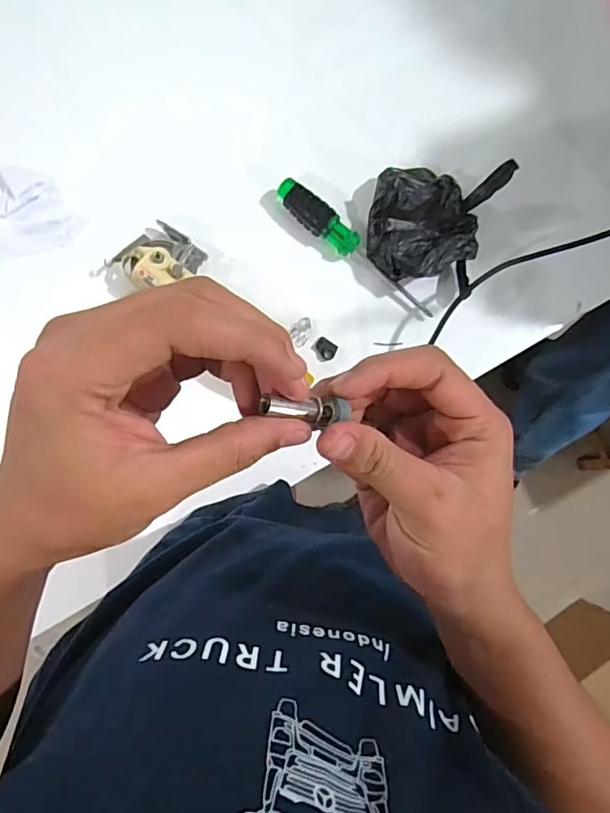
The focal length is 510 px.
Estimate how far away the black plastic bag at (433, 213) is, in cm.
58.0
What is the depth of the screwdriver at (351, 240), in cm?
58.4
